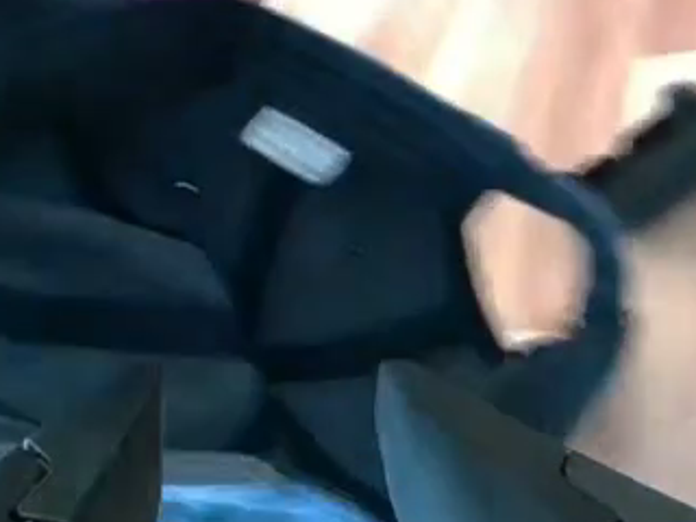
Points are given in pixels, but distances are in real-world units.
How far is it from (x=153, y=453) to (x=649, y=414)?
22.9 centimetres

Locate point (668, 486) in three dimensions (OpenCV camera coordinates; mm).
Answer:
(106, 76, 257)

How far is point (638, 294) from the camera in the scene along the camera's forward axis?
0.995ft

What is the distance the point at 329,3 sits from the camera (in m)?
0.55

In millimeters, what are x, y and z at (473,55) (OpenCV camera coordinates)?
(71, -121, 437)

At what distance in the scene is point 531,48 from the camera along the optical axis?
0.42 meters

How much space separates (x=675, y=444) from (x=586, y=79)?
7.84 inches

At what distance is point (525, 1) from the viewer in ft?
1.46

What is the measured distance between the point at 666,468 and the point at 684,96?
159 mm

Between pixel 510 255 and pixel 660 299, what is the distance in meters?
0.07

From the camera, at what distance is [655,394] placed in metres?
0.28

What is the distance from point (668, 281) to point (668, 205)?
32 mm

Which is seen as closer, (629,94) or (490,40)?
(629,94)

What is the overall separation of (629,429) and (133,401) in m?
0.23

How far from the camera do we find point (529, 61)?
1.358 feet

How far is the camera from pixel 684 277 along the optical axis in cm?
30.0

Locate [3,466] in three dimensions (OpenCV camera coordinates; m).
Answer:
(-0.034, 0.020, 0.064)

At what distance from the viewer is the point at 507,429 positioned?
0.09 m

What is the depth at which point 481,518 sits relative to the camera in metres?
0.08
